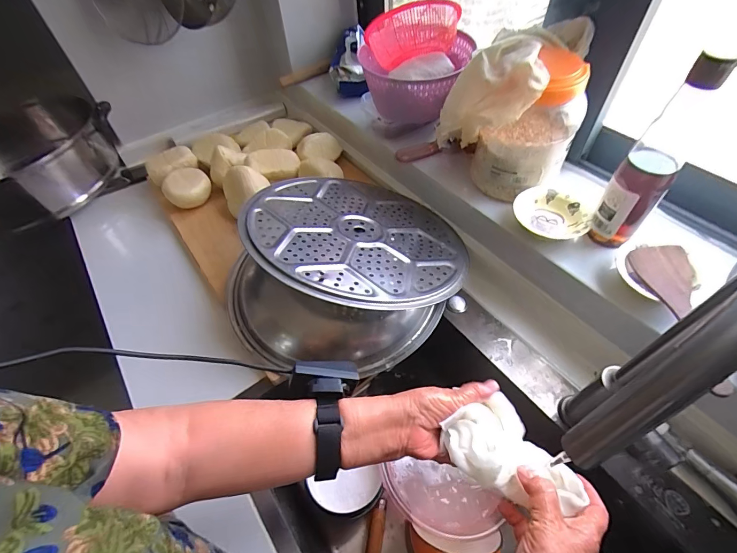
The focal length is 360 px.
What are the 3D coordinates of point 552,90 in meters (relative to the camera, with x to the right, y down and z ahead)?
(0.235, -0.239, 0.467)

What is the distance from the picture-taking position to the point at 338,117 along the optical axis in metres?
0.84

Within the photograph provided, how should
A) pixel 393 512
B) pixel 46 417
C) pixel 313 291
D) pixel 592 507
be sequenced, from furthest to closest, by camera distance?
pixel 393 512 → pixel 313 291 → pixel 592 507 → pixel 46 417

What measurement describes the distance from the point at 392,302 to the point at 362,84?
54.1 cm

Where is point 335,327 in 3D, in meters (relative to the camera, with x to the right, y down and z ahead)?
(-0.051, 0.079, 0.566)

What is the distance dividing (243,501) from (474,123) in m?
0.60

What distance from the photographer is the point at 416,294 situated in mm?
488

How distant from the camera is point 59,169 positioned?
0.74 meters

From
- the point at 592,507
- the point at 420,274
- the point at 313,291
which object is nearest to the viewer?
the point at 592,507

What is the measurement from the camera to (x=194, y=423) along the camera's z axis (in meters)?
0.32

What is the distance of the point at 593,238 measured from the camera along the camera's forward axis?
54.2 centimetres

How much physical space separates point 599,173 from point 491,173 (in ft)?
0.74

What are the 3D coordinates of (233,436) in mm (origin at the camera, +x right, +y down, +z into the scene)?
(-116, 137, 313)

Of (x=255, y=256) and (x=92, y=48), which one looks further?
(x=92, y=48)

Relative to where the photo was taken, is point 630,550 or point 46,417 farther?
point 630,550

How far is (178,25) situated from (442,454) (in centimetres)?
88.0

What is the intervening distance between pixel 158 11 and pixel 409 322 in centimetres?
75.4

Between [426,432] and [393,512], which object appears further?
[393,512]

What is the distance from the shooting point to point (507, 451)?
14.09 inches

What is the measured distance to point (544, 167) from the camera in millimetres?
551

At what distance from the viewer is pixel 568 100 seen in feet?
1.59

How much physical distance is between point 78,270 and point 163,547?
3.219 ft

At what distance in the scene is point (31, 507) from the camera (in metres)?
0.17
